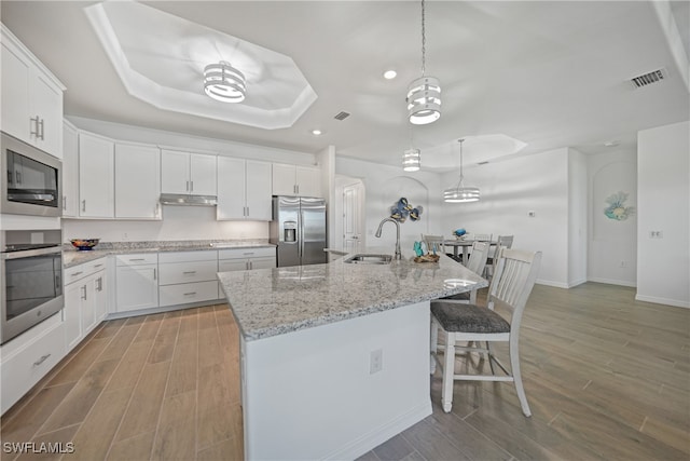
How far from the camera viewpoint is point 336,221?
22.9ft

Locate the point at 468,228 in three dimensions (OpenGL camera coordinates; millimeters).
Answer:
(3122, 55, -6672)

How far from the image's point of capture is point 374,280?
1.54 metres

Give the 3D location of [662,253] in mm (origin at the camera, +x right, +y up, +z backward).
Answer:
(4757, -339, -3953)

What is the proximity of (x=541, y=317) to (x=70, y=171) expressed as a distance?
5.93m

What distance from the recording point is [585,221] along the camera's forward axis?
553 centimetres

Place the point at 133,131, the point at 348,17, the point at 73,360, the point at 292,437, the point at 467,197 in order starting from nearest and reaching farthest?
1. the point at 292,437
2. the point at 348,17
3. the point at 73,360
4. the point at 133,131
5. the point at 467,197

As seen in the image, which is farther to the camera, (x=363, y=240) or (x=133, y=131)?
(x=363, y=240)

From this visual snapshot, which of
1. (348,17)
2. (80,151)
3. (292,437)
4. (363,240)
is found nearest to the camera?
(292,437)

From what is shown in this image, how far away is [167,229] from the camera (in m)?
4.06

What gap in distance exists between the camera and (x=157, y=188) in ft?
12.3

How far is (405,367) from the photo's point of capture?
4.87ft

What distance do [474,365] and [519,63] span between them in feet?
8.82

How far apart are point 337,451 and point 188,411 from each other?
1.05 metres

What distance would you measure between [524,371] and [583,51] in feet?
8.88

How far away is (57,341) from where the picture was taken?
6.84 feet

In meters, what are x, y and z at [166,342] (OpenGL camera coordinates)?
(-1.81, -1.13, -2.67)

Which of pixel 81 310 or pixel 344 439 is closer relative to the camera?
pixel 344 439

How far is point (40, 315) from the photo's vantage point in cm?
184

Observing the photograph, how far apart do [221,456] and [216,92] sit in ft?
9.48

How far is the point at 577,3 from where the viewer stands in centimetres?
176

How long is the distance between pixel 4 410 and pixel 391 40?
3.57 meters

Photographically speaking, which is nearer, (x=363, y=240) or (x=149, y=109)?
(x=149, y=109)
